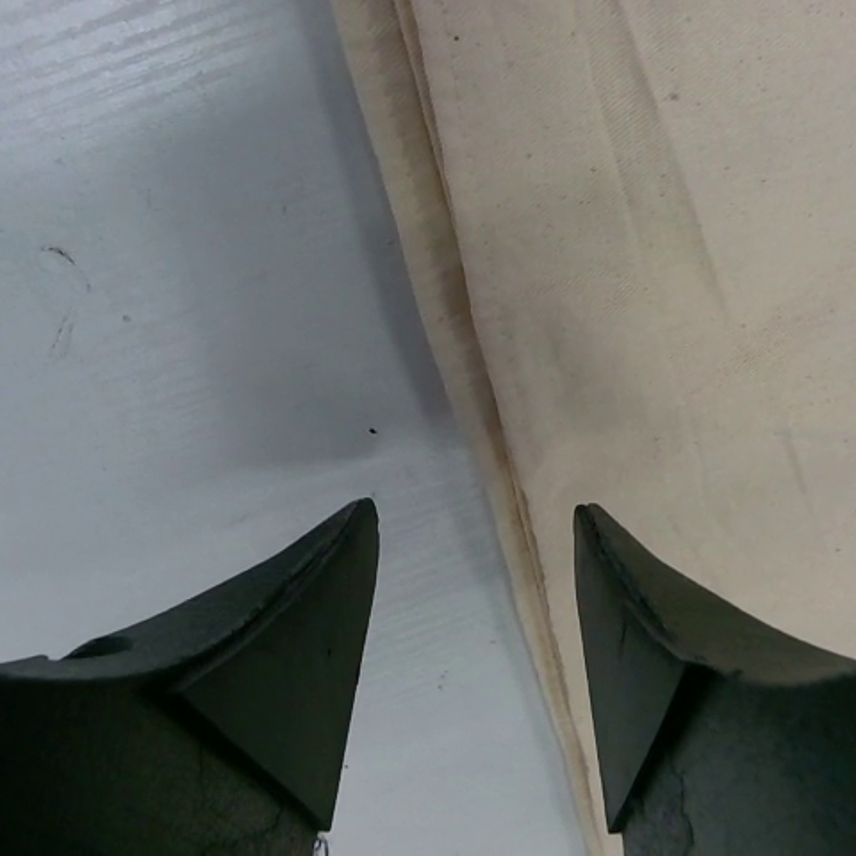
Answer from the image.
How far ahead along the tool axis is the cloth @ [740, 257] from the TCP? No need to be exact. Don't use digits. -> Five centimetres
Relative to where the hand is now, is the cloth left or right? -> Right
